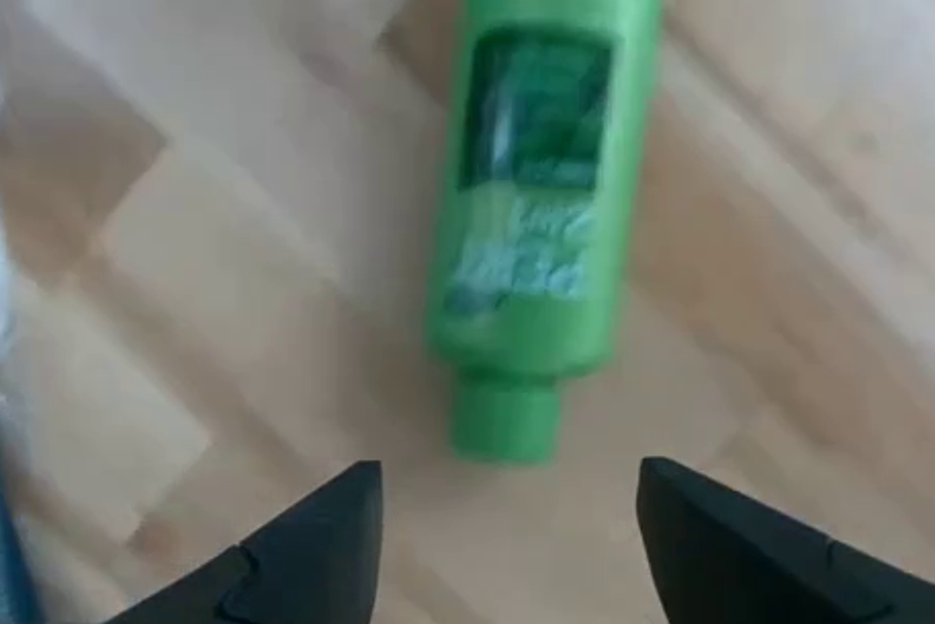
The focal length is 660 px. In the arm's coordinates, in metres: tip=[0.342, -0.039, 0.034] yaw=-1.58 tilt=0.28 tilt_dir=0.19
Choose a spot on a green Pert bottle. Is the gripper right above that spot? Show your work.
Green Pert bottle: at (557, 54)
Spot straight below the gripper: (519, 457)
Error right in the picture ≈ 0.005 m
Error up in the picture ≈ 0.074 m
Picture right, in the arm's axes = (cos(yaw), sin(yaw)) = (cos(-1.58), sin(-1.58)) = (-0.009, -1.000)
Picture up, in the arm's axes = (-sin(yaw), cos(yaw)) = (1.000, -0.009)
Move = error right × picture right + error up × picture up = 0.005 × (-0.009, -1.000) + 0.074 × (1.000, -0.009) = (0.074, -0.006) m
New position = tip + move = (0.342, -0.039) + (0.074, -0.006) = (0.416, -0.045) m
Length of the move = √(0.074² + (-0.006)²) = 0.074 m
Lined up (within 0.02 m)? 0.074 ≥ 0.02, so no
